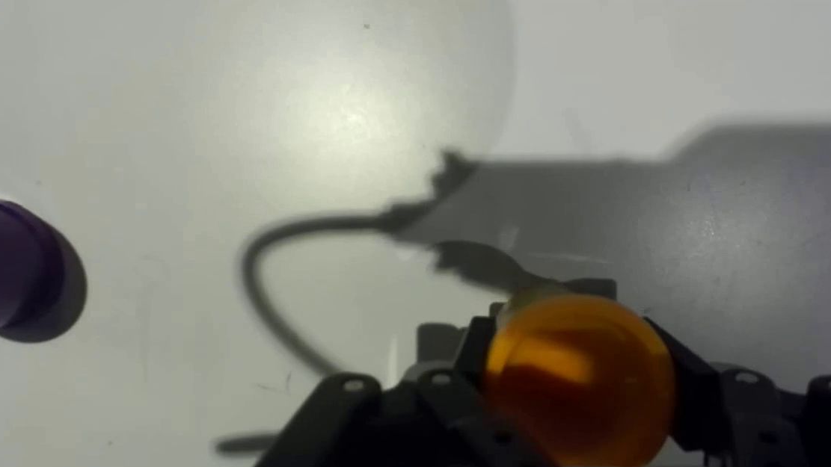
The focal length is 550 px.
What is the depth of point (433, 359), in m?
0.199
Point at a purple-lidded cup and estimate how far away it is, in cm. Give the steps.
Location: (21, 255)
Edges: (22, 208), (22, 323)
Apparent span = 323 - 208 = 115 px
Actual span ~ 4.0 cm
Distance from the camera = focal length * actual span / apparent span = 550 * 4.0 / 115 = 19.1 cm
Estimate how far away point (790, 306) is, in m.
0.196
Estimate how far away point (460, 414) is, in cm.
10.6
